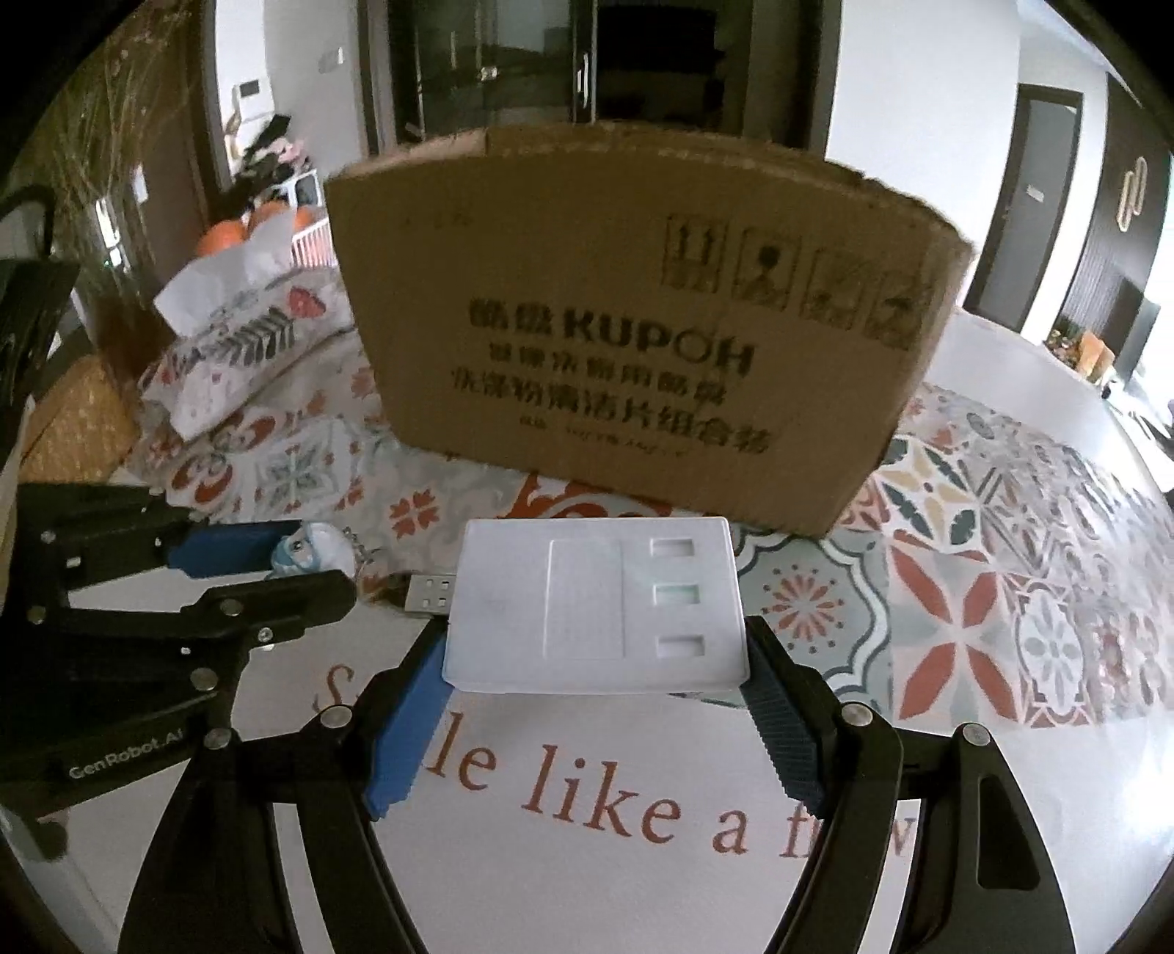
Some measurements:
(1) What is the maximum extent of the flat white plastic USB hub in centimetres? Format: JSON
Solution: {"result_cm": 7.3}
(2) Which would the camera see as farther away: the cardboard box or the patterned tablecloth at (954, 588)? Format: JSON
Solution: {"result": "patterned tablecloth"}
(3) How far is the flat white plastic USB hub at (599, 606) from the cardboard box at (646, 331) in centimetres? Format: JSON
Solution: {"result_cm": 9.0}
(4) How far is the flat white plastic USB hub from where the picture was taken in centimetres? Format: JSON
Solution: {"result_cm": 10.8}
